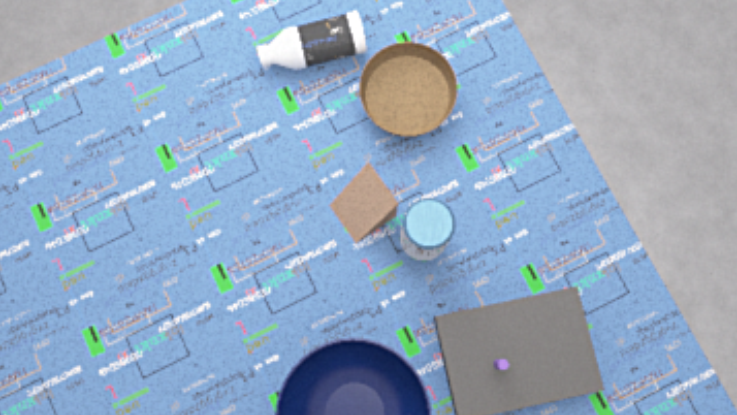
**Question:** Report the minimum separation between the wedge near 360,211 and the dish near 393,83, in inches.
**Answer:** 2.5

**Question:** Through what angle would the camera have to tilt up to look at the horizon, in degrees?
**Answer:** 79

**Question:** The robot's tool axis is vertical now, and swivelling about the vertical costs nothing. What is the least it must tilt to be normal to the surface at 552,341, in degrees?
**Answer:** 0

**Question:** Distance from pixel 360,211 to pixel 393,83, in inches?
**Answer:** 8.0

